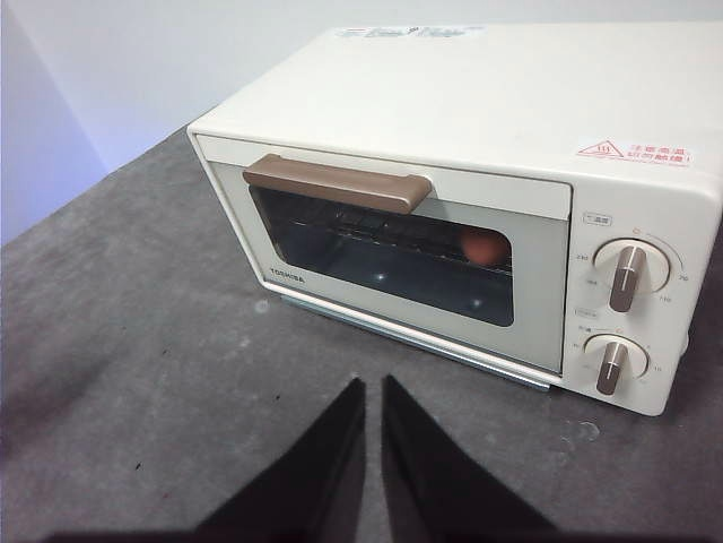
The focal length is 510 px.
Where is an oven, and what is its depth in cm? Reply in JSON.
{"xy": [475, 101], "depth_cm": 33.5}
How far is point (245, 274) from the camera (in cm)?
57.9
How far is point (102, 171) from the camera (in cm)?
134.4
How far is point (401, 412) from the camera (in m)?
0.10
